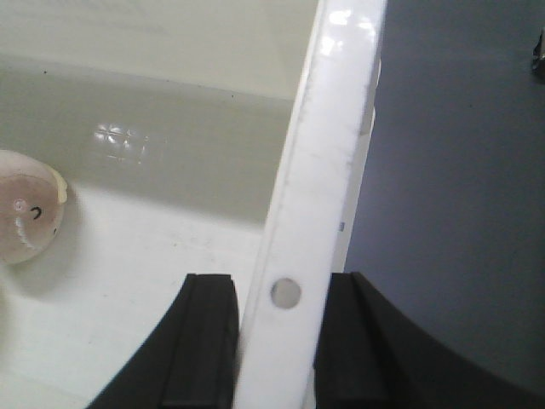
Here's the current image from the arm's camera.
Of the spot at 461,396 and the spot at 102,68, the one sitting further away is the spot at 102,68.
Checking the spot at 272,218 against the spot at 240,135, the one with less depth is the spot at 272,218.
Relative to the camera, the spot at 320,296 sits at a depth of 85 mm.
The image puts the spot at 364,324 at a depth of 88 mm.
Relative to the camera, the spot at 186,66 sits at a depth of 337 mm.
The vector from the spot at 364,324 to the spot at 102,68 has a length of 374 mm.
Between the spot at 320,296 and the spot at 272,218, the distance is 19 mm.
